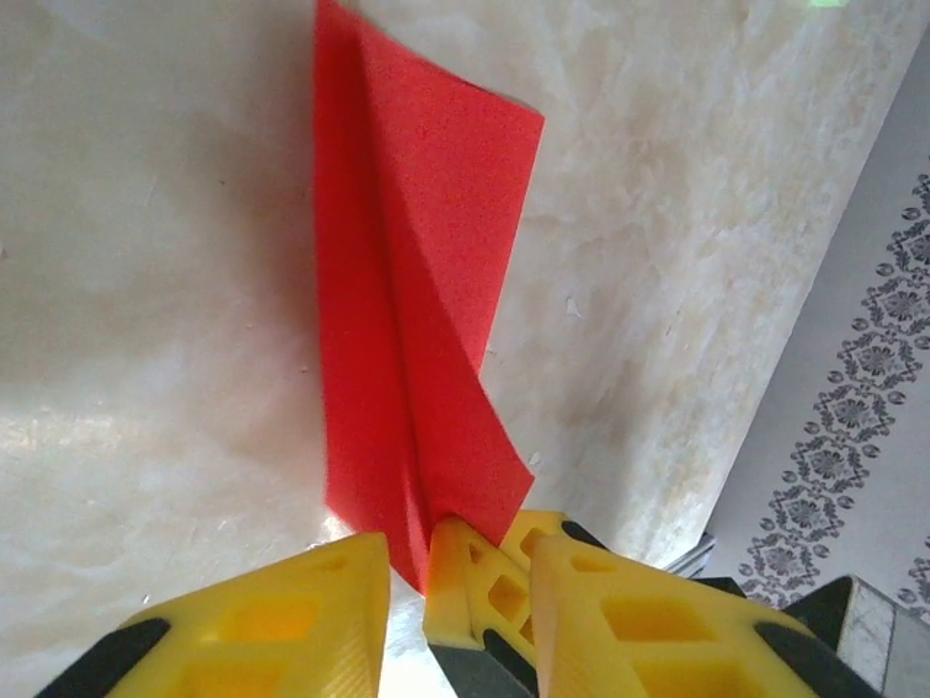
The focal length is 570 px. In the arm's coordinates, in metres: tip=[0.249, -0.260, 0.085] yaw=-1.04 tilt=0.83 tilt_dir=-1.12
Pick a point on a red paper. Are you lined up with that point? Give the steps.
Red paper: at (425, 156)
Going straight down, the gripper lands at: (236, 395)
Error right in the image ≈ 0.061 m
Error up in the image ≈ 0.047 m
Image right, in the arm's axes = (cos(yaw), sin(yaw)) = (cos(-1.04), sin(-1.04)) = (0.506, -0.862)
Image up, in the arm's axes = (-sin(yaw), cos(yaw)) = (0.862, 0.506)
Move = error right × image right + error up × image up = 0.061 × (0.506, -0.862) + 0.047 × (0.862, 0.506) = (0.071, -0.029) m
Goal = tip + move = (0.249, -0.260) + (0.071, -0.029) = (0.320, -0.289) m
Length of the move = √(0.071² + (-0.029)²) = 0.077 m
Lined up (within 0.02 m)? 0.077 ≥ 0.02, so no
